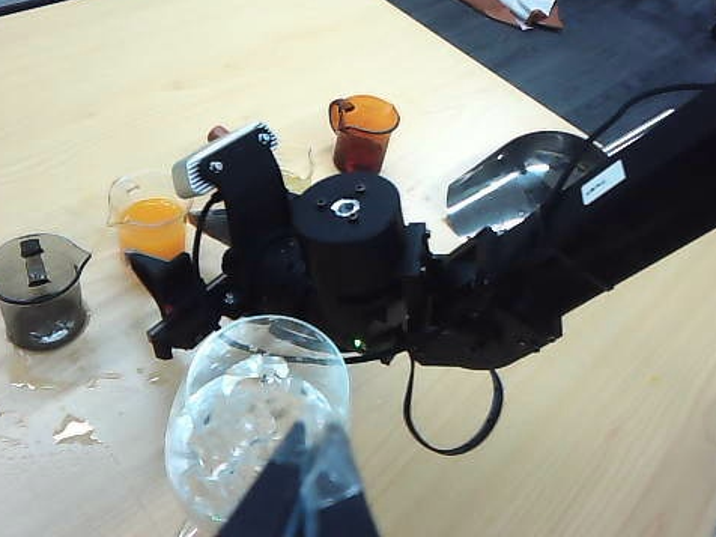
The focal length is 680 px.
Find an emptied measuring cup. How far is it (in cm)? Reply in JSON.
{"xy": [32, 273], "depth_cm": 47.6}
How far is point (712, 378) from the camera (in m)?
0.572
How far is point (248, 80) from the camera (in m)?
0.748
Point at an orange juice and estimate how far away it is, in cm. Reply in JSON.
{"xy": [152, 221], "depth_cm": 53.7}
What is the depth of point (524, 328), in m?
0.363
